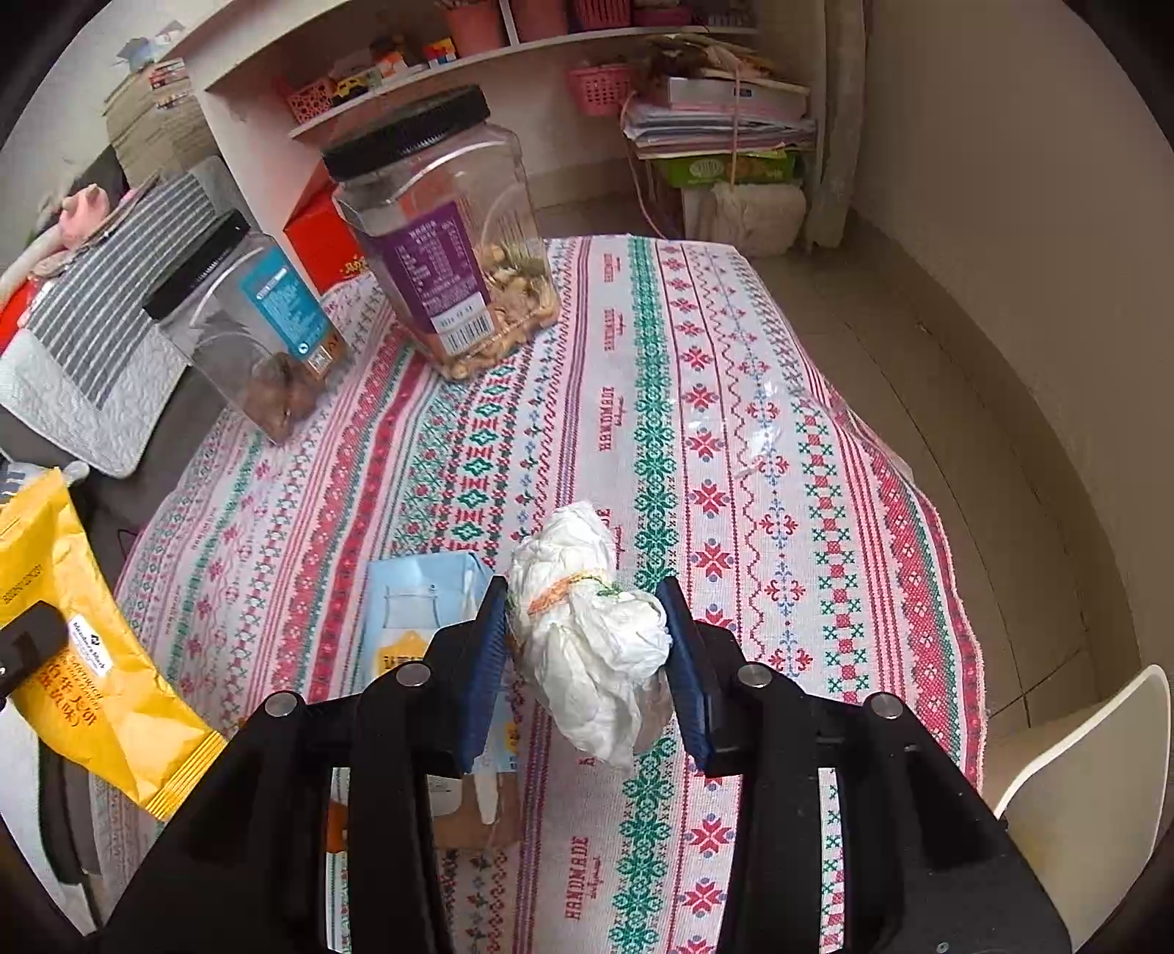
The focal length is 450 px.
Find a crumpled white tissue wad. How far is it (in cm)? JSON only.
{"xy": [587, 631], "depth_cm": 9.2}
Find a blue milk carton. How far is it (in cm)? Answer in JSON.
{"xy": [418, 609], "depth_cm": 15.8}
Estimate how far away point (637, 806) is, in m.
0.134
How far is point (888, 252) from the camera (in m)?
0.601
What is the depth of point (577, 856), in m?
0.126
